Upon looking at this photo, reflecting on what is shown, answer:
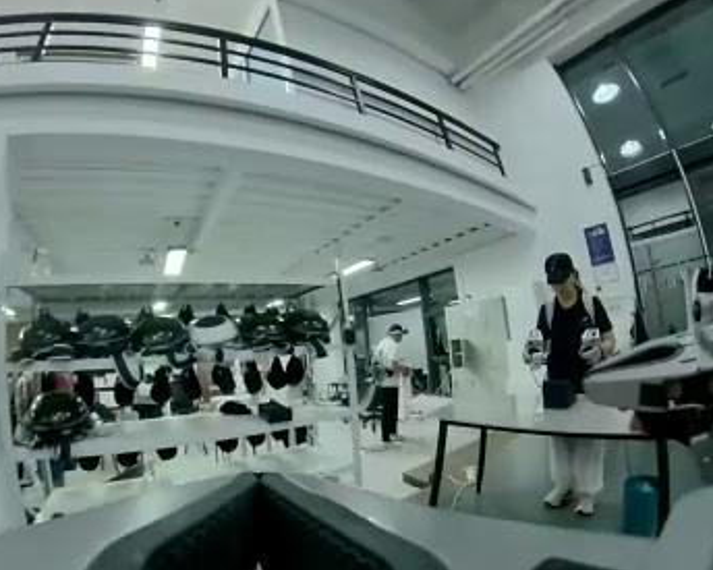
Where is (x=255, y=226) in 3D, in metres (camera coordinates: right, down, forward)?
(-1.130, -0.693, 3.494)

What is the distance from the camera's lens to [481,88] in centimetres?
480.8

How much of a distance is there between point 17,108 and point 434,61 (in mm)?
4958

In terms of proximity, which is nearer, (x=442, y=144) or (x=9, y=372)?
(x=9, y=372)

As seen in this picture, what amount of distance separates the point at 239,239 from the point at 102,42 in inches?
102.12

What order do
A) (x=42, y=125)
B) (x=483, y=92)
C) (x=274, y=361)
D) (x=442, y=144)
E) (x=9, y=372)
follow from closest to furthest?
(x=9, y=372) → (x=42, y=125) → (x=274, y=361) → (x=442, y=144) → (x=483, y=92)

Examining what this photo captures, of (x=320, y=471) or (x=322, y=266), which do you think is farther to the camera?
(x=322, y=266)

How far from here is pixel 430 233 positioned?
4730 mm

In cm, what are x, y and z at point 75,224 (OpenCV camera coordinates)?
(-277.8, -71.1, 235.6)

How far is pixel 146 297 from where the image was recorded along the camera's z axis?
68.08 inches

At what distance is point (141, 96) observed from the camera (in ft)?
4.60

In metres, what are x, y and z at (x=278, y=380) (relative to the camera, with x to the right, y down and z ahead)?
(-0.572, 0.733, 2.287)

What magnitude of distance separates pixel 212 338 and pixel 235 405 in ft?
2.34

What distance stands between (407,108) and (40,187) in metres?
3.61

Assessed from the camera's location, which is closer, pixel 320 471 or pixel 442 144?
pixel 320 471

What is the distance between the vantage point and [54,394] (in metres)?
1.04

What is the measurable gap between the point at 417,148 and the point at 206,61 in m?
1.81

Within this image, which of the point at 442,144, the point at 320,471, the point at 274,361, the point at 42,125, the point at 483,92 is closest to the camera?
the point at 42,125

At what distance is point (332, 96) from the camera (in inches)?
107.88

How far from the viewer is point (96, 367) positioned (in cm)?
108.1

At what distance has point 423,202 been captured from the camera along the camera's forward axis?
3.04 meters

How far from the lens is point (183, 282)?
148.4 cm

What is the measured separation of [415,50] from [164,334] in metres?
4.78
